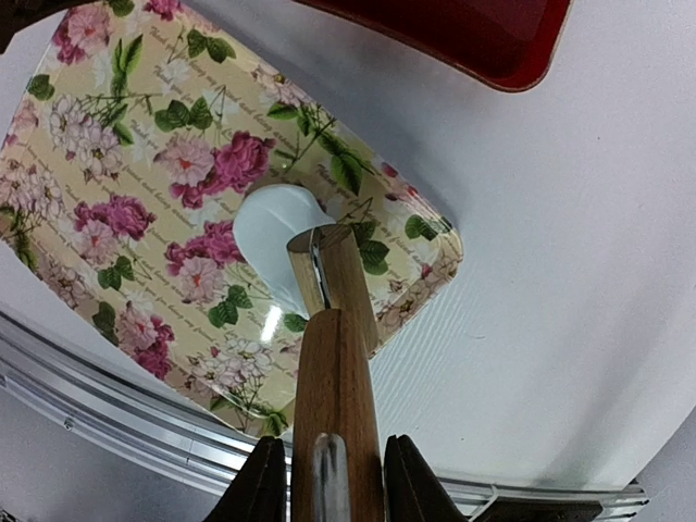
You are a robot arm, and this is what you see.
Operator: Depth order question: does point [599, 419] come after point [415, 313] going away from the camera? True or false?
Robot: True
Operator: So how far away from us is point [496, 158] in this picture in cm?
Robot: 21.0 cm
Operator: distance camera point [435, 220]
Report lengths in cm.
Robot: 21.7 cm
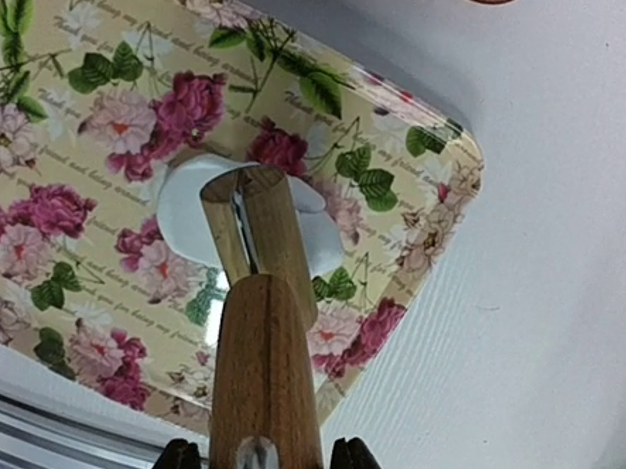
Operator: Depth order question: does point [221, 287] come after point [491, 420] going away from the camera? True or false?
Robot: False
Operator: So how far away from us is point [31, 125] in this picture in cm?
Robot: 20.8 cm
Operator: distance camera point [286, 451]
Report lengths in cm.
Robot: 8.3 cm
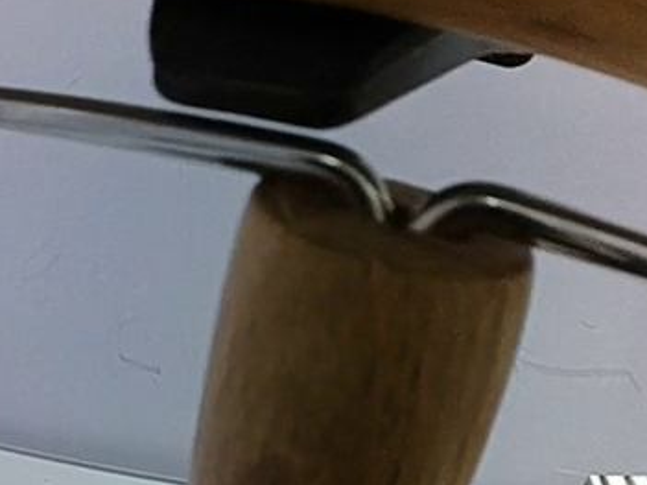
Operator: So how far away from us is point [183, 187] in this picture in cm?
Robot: 52.3 cm
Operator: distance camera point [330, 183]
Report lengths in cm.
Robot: 6.5 cm
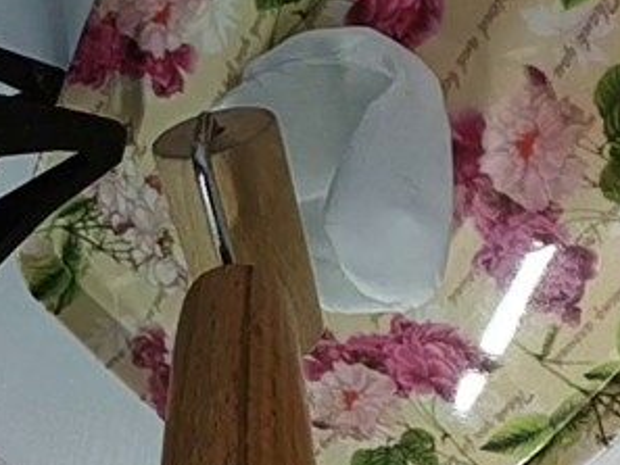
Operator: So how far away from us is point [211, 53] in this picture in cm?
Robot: 22.9 cm
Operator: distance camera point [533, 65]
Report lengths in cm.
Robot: 18.7 cm
